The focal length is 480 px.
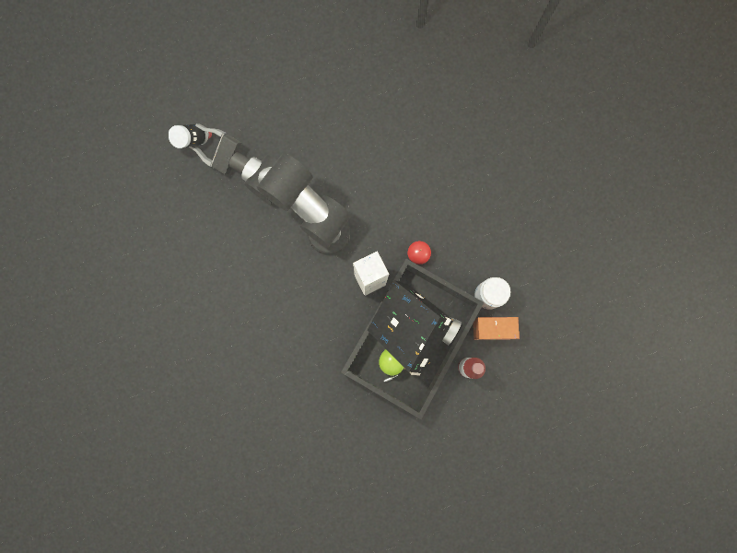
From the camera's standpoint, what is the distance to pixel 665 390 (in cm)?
144.4

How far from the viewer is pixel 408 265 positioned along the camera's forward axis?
1434mm

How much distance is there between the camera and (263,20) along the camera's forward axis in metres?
1.632

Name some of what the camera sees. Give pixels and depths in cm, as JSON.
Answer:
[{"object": "box", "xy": [370, 273], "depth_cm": 128.0}, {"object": "bottle", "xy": [188, 135], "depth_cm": 139.2}]

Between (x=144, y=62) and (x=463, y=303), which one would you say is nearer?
(x=463, y=303)

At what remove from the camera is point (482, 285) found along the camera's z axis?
141.2 cm

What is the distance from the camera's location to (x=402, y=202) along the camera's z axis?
1.532m

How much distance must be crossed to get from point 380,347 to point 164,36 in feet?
4.114

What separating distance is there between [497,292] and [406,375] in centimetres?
36.2

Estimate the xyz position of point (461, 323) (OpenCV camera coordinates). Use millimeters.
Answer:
(269, 135, 1406)

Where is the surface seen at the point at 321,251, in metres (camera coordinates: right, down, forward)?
(-0.141, -0.077, 1.469)

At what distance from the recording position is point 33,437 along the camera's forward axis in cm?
140.4

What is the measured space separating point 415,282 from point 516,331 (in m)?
0.329

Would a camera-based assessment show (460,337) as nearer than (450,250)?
Yes

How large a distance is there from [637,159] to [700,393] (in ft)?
2.442

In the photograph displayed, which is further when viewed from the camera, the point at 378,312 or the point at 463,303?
the point at 463,303

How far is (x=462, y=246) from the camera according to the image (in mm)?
1510

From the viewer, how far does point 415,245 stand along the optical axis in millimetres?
1449
